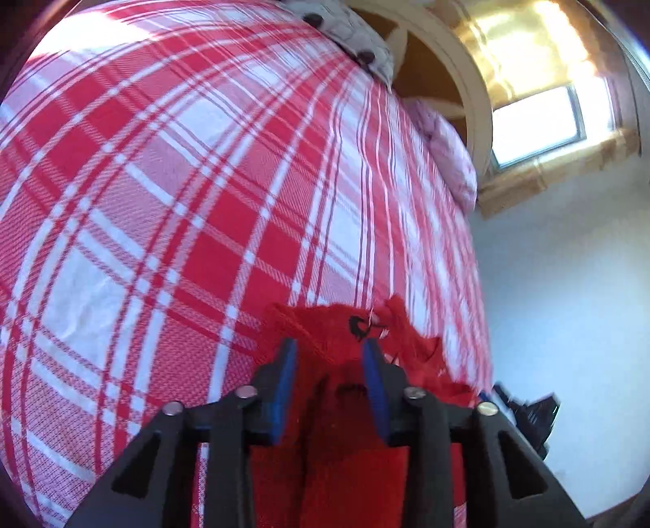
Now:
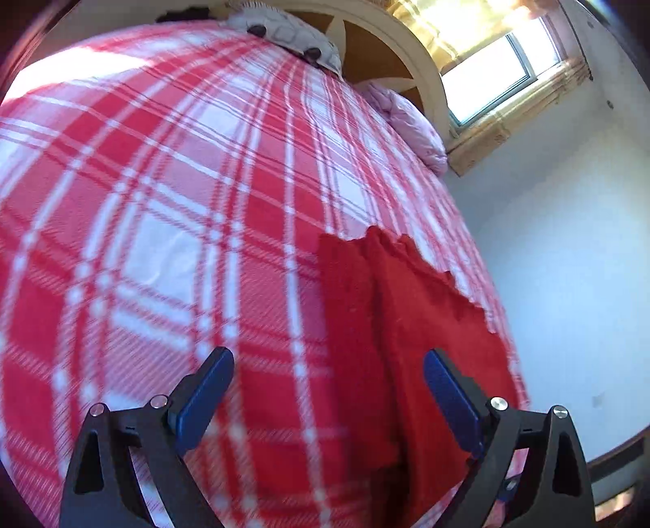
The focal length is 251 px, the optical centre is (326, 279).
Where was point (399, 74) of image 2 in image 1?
[451, 99]
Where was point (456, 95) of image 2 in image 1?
[502, 135]
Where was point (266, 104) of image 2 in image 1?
[280, 104]
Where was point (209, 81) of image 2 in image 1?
[220, 68]
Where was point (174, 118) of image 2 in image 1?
[149, 115]
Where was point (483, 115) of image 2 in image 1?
[525, 162]
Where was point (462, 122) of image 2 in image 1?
[501, 164]
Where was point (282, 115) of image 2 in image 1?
[295, 121]
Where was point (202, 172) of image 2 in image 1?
[152, 196]
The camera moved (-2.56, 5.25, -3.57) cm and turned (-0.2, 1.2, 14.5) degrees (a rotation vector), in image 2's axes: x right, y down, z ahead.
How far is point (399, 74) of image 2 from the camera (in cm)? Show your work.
Same point in image 1: (451, 99)
Lens distortion: too large to triangulate
Depth by eye ≈ 104.5 cm
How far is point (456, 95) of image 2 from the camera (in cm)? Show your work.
Same point in image 1: (502, 135)
Lens distortion: too large to triangulate
Depth by eye ≈ 122.0 cm
